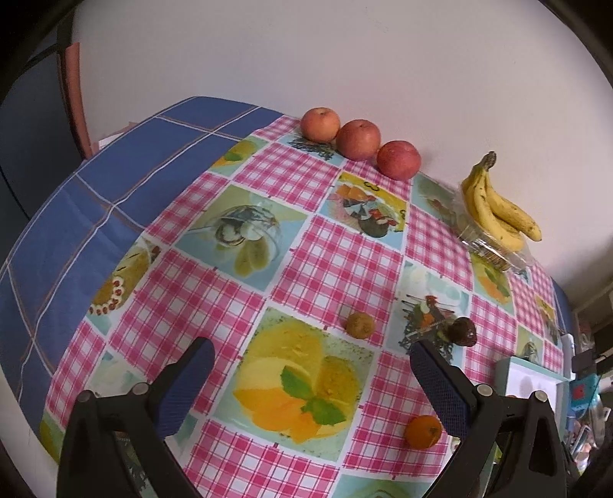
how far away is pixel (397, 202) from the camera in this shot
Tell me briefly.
Pixel (397, 202) appears at a camera distance of 333 mm.

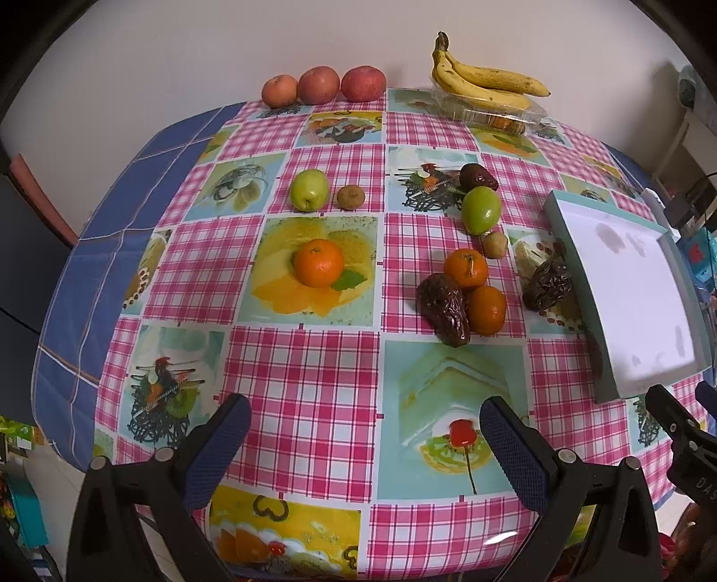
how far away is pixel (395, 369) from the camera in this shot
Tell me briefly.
Pixel (395, 369) appears at a camera distance of 189 mm.

